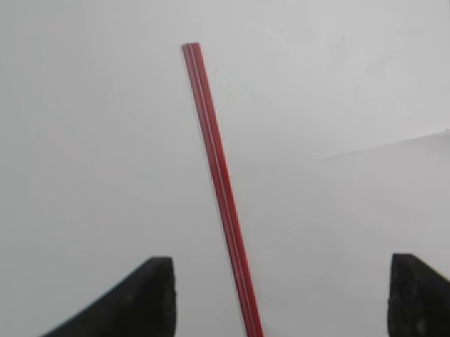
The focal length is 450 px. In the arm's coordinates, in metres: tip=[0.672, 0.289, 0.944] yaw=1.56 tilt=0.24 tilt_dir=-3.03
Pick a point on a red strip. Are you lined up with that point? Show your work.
Red strip: at (191, 50)
Going straight down, the gripper lands at: (285, 193)
Gap right in the picture ≈ -0.058 m
Gap up in the picture ≈ 0.087 m
Picture right, in the arm's axes = (cos(yaw), sin(yaw)) = (cos(1.56), sin(1.56)) = (0.011, 1.000)
Picture up, in the arm's axes = (-sin(yaw), cos(yaw)) = (-1.000, 0.011)
Move = gap right · picture right + gap up · picture up = -0.058 · (0.011, 1.000) + 0.087 · (-1.000, 0.011) = (-0.088, -0.057) m
New position = tip + move = (0.672, 0.289) + (-0.088, -0.057) = (0.584, 0.232) m
Distance to move = √((-0.088)² + (-0.057)²) = 0.105 m
Lined up (within 0.02 m)? 0.105 ≥ 0.02, so no
